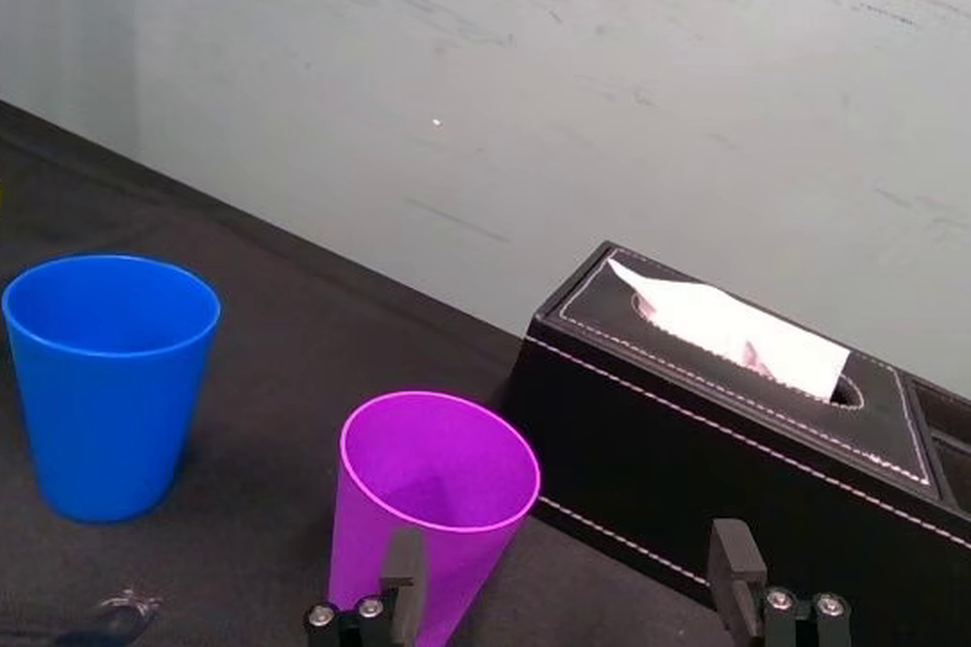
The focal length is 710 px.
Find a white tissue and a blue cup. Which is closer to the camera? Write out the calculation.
White tissue: pixel (701, 315), depth: about 32.9 cm
Blue cup: pixel (109, 331), depth: about 26.6 cm
Depths: 26.6 < 32.9
Answer: blue cup
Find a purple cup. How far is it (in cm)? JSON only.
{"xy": [435, 465], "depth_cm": 25.7}
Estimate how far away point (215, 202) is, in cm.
49.9
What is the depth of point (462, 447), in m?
0.25
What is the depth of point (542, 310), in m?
0.30
